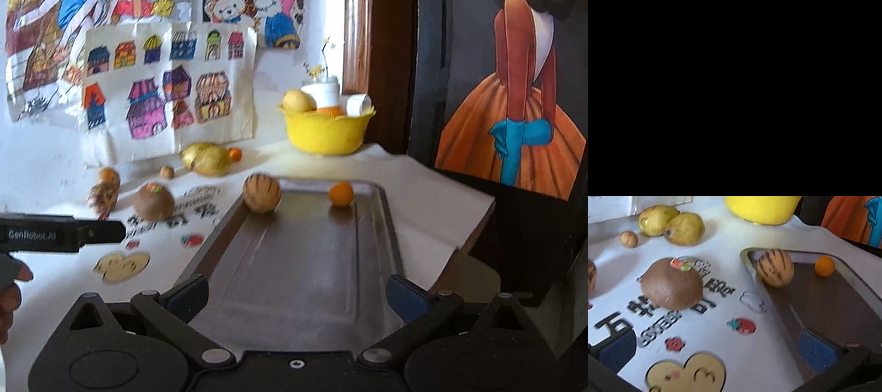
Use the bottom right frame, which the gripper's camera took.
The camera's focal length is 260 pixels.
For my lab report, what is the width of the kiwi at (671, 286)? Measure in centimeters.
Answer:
6.1 centimeters.
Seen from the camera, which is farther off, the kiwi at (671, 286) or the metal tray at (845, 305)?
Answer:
The metal tray.
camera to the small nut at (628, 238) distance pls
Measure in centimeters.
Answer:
36.0 centimeters.
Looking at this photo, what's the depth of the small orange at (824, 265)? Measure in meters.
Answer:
0.385 meters.
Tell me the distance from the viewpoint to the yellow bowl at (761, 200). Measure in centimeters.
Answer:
50.6 centimeters.
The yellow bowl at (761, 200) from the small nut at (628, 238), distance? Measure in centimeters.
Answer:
28.3 centimeters.
